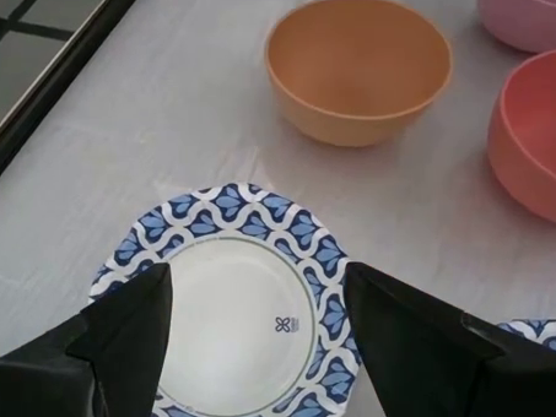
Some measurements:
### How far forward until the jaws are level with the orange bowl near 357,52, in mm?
About 329 millimeters.

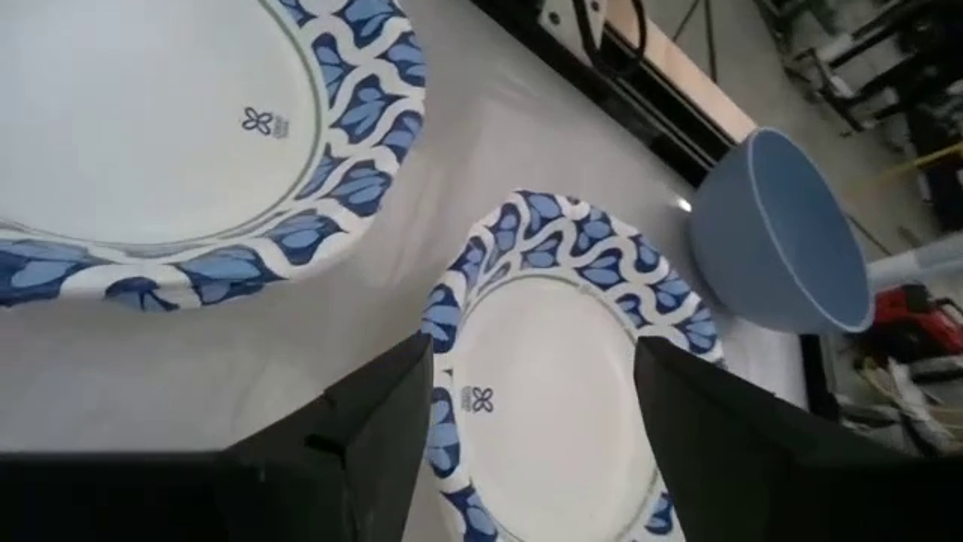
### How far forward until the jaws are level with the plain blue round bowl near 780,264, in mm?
About 171 millimeters.

